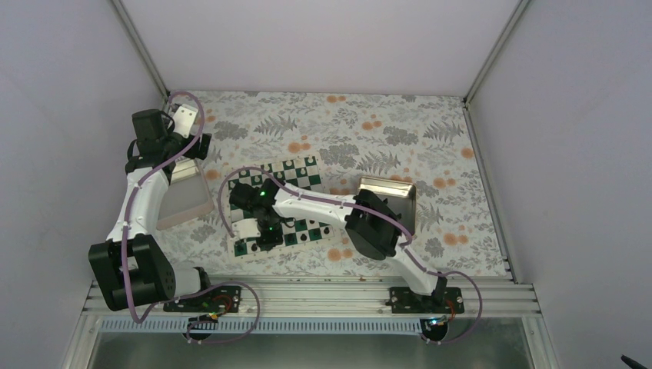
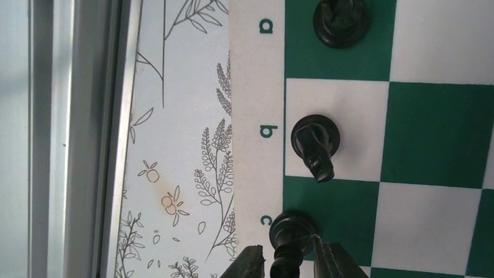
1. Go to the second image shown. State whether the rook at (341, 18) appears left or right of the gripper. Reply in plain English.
I'm going with right.
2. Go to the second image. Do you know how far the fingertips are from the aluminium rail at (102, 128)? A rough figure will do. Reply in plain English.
Estimated at 99 mm.
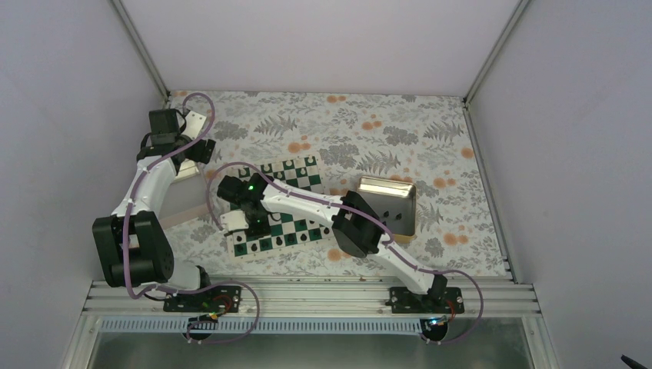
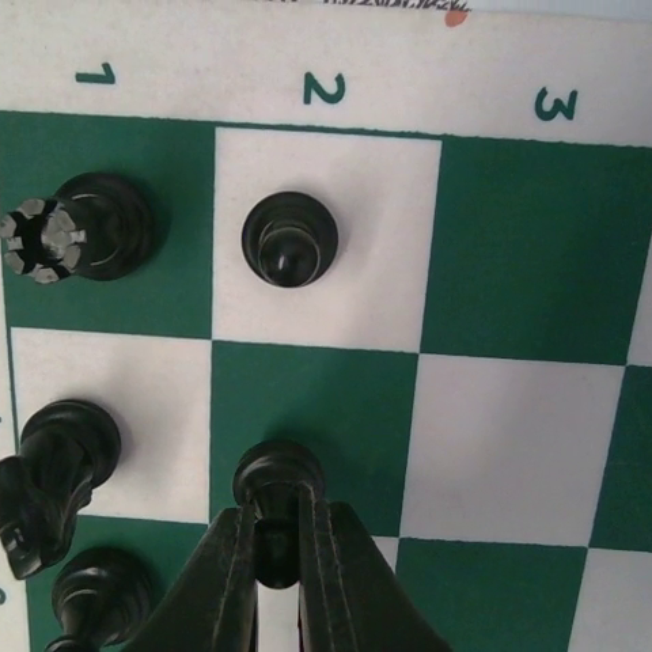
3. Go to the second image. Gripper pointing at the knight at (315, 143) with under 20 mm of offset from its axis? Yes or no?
No
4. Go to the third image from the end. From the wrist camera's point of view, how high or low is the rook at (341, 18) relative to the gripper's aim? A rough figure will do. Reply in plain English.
About 72 mm up.
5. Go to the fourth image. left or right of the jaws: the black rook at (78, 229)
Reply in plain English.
I'm going with left.
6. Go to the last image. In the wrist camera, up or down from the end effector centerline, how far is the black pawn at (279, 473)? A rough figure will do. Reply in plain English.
About 4 mm up.
